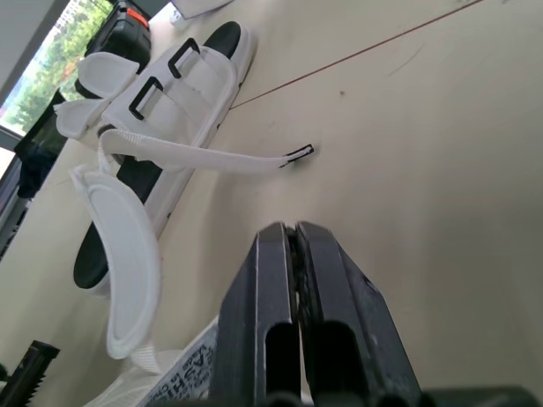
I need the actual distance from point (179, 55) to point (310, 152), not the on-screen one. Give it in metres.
approx 0.151 m
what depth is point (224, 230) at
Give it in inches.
8.9 in or so.
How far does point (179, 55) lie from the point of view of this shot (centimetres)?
Close to 27.5 cm.
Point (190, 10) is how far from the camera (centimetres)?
The camera is 47.4 cm from point (190, 10).
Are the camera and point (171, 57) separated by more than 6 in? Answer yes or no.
yes
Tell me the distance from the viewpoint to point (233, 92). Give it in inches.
It's roughly 11.7 in from the lens.
